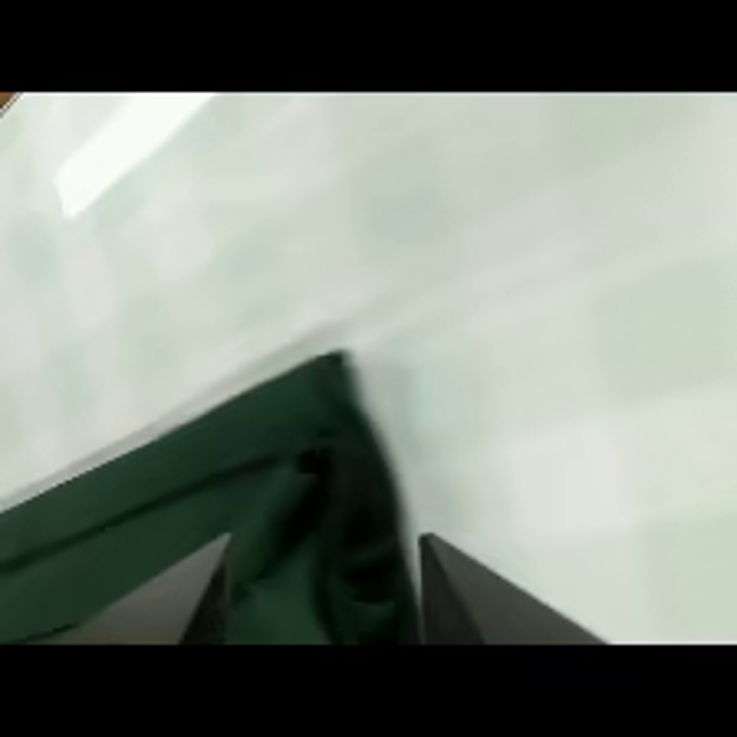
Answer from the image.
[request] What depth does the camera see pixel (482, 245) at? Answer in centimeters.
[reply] 25.5
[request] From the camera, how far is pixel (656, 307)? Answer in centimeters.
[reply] 22.6
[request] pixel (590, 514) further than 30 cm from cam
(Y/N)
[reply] N
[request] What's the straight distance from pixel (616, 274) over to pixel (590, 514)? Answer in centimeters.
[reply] 8.1
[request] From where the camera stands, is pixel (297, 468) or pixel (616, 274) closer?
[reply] pixel (616, 274)
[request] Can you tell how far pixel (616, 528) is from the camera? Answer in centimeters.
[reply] 25.1
